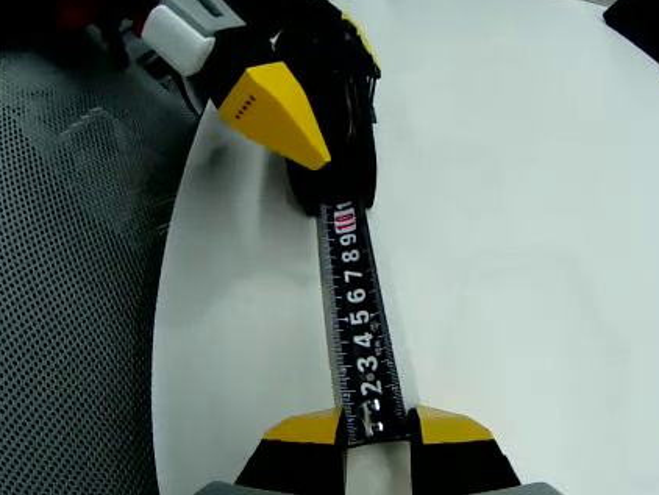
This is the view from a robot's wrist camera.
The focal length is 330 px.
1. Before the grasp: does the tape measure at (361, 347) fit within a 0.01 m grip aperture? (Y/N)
N
